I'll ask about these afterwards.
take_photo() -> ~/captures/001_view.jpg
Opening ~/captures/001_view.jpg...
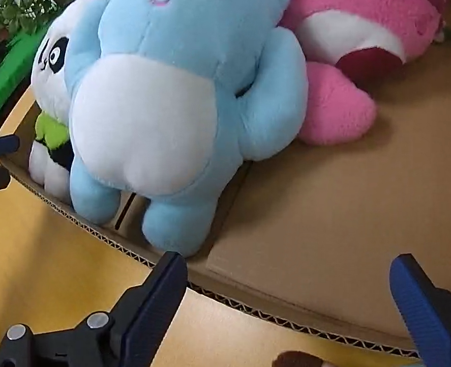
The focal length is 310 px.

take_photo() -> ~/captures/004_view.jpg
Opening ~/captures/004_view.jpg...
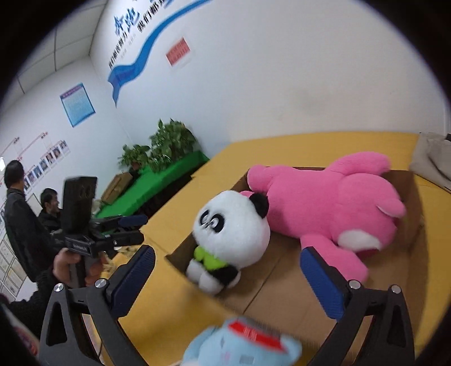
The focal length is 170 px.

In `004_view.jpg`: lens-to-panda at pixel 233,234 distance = 27.0 centimeters
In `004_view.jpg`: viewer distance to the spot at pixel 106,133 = 180.1 centimeters
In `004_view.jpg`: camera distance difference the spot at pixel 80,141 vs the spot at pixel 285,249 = 125.0 centimeters
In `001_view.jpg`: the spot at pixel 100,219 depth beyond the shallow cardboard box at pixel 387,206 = 4.5 centimeters
